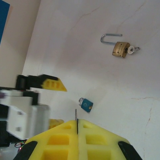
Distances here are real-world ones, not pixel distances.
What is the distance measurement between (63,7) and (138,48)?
0.371 metres

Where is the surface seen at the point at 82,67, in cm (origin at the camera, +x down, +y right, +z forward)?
(-3.4, 0.6, 35.2)

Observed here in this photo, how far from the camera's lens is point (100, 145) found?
60 millimetres

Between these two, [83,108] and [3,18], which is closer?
[83,108]

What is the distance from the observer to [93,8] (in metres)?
0.363

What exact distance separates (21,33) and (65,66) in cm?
45.7

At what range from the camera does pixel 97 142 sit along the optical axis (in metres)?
0.073

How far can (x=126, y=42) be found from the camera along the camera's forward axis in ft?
0.872

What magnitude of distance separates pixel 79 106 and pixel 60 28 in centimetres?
30.5

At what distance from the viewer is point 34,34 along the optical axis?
675mm

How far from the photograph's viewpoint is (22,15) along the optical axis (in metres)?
0.692

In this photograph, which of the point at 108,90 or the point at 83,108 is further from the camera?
the point at 83,108

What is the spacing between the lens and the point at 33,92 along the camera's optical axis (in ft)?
0.532

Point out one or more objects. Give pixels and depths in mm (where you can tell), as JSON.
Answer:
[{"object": "brass padlock", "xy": [120, 49], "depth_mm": 258}, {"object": "key", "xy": [76, 115]}, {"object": "pale tabletop", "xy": [143, 113], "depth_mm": 219}, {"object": "small blue padlock", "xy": [85, 104], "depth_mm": 303}]

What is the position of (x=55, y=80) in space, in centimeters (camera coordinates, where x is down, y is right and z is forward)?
(0.1, -4.6, 25.0)

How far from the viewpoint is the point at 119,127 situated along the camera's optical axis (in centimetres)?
24.4

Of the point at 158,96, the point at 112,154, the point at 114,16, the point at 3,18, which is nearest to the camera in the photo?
the point at 112,154

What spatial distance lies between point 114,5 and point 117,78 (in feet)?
0.575
